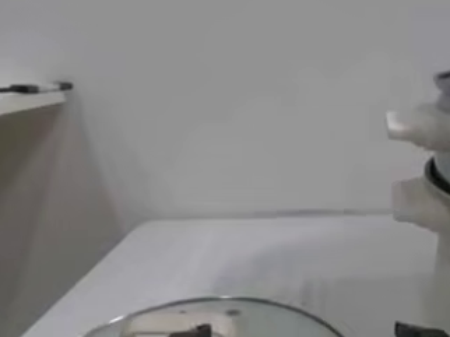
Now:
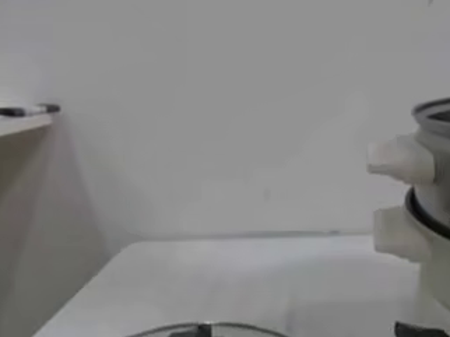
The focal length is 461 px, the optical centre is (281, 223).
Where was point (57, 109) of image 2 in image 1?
[70, 87]
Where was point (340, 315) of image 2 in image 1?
[355, 290]
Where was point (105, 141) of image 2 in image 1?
[118, 119]
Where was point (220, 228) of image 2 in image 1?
[233, 207]
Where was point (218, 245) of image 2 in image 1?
[231, 223]
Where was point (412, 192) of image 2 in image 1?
[432, 162]
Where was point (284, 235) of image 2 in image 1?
[297, 214]
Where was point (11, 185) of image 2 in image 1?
[25, 163]
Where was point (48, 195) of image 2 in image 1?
[61, 173]
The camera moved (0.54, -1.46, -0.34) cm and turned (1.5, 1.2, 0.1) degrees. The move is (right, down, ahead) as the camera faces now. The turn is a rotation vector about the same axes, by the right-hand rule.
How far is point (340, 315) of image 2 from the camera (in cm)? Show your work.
Match in image 1: (355, 290)
Lens distortion: small
With the camera's turn undone = (355, 290) rotated by (-1.5, -1.2, -0.1) degrees = (346, 302)
Disparity in y = 302 − 315 = -13 px
Pixels from centre = 302 − 223 = 79 px
Depth = (focal length × move down − pixels from centre × move ahead) / disparity = (461 × (-1.46) − 79 × (-0.34)) / (-13) = (-673.06 − (-26.86)) / (-13) = -646.2 / (-13) = 49.7 cm
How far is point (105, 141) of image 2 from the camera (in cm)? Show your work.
Match in image 1: (118, 119)
Lens distortion: small
With the camera's turn undone = (118, 119) rotated by (-1.5, -1.2, -0.1) degrees = (108, 131)
Disparity in y = 131 − 141 = -10 px
Pixels from centre = 131 − 223 = -92 px
Depth = (focal length × move down − pixels from centre × move ahead) / disparity = (461 × (-1.46) − (-92) × (-0.34)) / (-10) = (-673.06 − 31.28) / (-10) = -704.34 / (-10) = 70.4 cm
